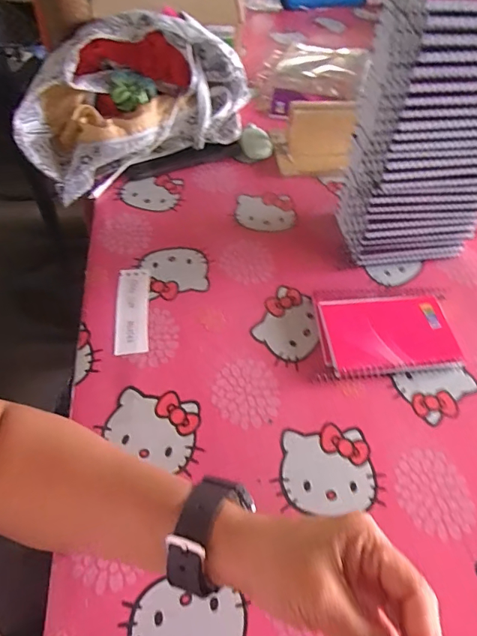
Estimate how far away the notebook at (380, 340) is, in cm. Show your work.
Endpoints: (320, 340), (451, 328)
True span ≈ 13.7 cm
Span in the image = sqrt((451 - 320)^2 + (340 - 328)^2) = 132 px
Focal length ≈ 430 px
Depth = focal length * true span / span in the image = 430 * 13.7 / 132 = 44.6 cm
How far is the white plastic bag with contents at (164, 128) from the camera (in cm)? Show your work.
Endpoints: (15, 143), (238, 54)
True span ≈ 32.5 cm
Span in the image = sqrt((238 - 15)^2 + (143 - 54)^2) = 240 px
Depth = focal length * true span / span in the image = 430 * 32.5 / 240 = 58.2 cm
